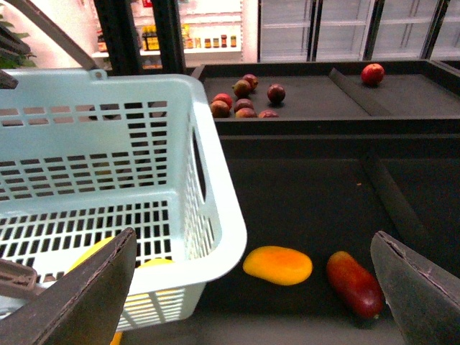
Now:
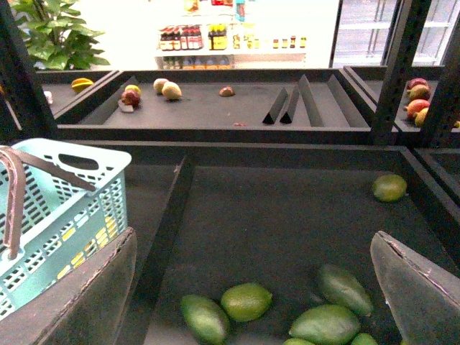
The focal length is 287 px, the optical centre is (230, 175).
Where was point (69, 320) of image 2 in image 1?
on the gripper
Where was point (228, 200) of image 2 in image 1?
hidden
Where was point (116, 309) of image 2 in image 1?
on the gripper
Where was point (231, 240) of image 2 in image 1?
hidden
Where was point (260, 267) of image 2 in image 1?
hidden
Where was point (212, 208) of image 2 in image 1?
hidden
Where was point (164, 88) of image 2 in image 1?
hidden
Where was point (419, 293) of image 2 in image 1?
on the gripper
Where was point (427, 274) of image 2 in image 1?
on the gripper
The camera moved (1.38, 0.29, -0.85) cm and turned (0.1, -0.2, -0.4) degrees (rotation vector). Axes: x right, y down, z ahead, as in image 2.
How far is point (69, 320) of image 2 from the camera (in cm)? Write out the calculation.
In image 1: it moves with the camera, so can't triangulate
Depth ≈ 6.4 cm
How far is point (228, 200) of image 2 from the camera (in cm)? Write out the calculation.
In image 1: hidden, so can't triangulate
Depth ≈ 75.6 cm
